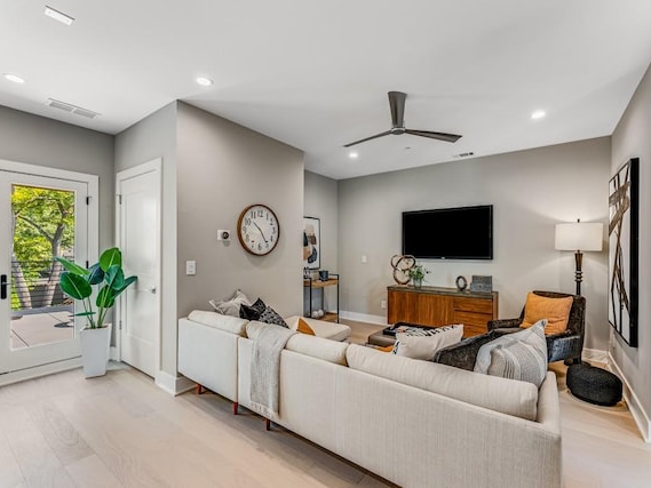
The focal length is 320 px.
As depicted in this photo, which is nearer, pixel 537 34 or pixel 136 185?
pixel 537 34

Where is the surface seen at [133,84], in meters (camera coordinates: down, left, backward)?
(-1.33, 1.60, -2.74)

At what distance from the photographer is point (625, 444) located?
7.25 feet

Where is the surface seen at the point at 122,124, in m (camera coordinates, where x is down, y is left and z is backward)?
(-1.32, 2.22, -3.62)

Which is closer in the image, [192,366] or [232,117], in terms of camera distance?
[192,366]

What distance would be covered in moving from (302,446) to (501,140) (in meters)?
3.95

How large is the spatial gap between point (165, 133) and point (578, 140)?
4732 millimetres

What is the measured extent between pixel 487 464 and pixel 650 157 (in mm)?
2411

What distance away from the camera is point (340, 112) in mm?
3237

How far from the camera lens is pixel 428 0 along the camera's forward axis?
1754 mm

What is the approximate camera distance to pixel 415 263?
5.29m

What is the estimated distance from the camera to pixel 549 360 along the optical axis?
125 inches

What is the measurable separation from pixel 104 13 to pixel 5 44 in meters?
0.92

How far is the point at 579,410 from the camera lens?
8.81 feet

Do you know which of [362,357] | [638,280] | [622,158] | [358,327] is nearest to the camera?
[362,357]

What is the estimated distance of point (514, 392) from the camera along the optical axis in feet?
4.59

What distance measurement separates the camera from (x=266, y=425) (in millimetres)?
2407

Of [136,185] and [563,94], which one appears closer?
[563,94]

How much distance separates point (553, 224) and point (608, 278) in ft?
2.84

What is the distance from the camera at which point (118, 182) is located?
3843mm

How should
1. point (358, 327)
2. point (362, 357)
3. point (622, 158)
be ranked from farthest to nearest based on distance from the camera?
point (358, 327) → point (622, 158) → point (362, 357)

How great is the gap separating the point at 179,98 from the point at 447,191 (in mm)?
3873

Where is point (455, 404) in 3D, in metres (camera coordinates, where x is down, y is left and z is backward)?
(0.73, -0.60, -1.46)
